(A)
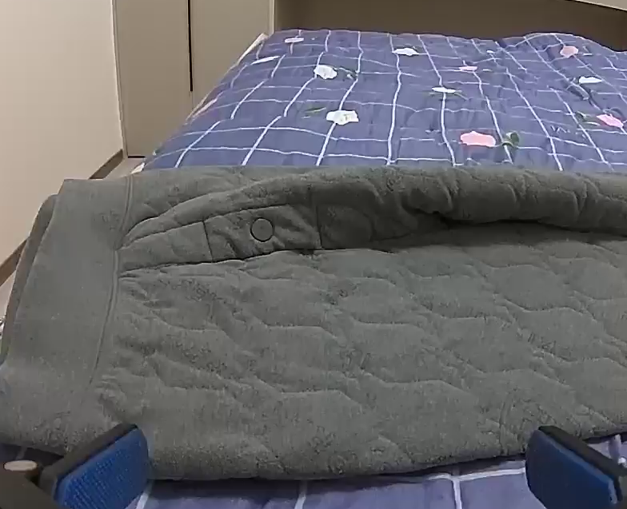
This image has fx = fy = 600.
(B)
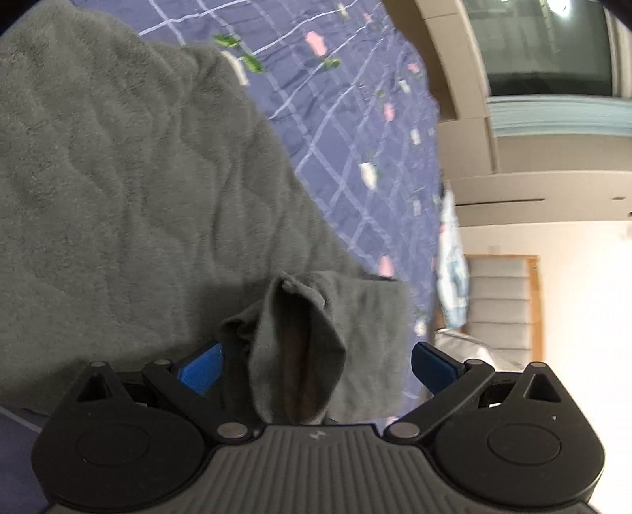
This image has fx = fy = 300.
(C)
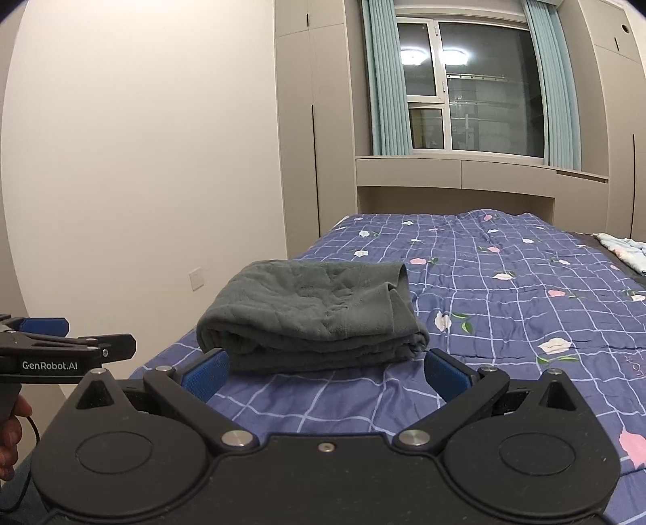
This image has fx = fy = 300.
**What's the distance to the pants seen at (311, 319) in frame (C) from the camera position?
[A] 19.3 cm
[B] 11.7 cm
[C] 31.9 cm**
[C]

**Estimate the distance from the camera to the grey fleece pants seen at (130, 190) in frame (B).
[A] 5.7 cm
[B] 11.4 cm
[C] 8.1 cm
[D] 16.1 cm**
[B]

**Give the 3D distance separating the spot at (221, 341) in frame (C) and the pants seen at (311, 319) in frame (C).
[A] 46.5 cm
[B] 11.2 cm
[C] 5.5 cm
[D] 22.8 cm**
[B]

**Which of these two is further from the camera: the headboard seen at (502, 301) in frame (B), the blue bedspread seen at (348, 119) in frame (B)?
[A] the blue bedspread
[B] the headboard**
[B]

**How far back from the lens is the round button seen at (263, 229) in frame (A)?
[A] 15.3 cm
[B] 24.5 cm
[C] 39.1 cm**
[C]

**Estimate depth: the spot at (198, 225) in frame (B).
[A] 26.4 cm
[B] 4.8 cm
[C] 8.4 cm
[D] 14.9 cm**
[D]

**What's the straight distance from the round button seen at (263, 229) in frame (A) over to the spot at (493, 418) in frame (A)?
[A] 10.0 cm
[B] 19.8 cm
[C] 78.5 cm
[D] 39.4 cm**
[B]

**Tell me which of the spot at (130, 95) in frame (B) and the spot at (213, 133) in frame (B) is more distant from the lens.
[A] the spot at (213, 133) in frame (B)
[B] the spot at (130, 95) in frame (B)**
[A]

